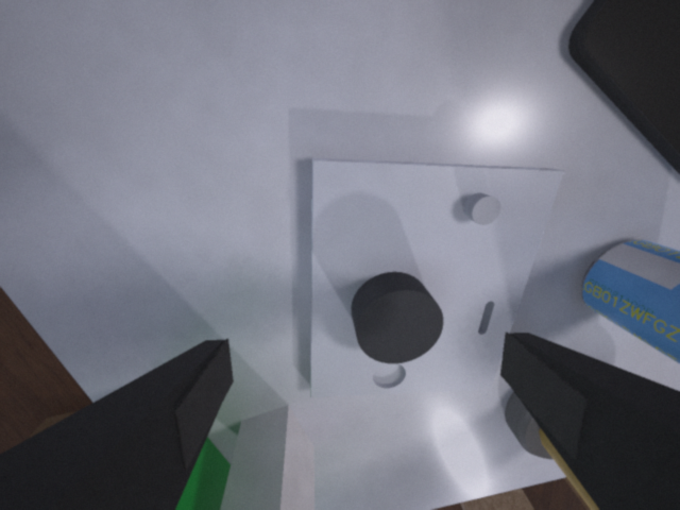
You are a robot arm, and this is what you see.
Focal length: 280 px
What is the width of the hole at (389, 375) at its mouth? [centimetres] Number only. 2
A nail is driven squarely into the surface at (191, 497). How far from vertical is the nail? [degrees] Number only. 80
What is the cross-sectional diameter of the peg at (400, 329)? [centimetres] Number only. 5
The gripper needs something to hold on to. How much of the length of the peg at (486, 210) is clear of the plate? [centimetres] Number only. 1
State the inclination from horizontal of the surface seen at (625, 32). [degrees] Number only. 0
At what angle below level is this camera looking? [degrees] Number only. 67
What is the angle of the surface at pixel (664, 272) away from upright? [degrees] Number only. 0
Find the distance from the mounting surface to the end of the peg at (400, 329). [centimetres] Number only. 2
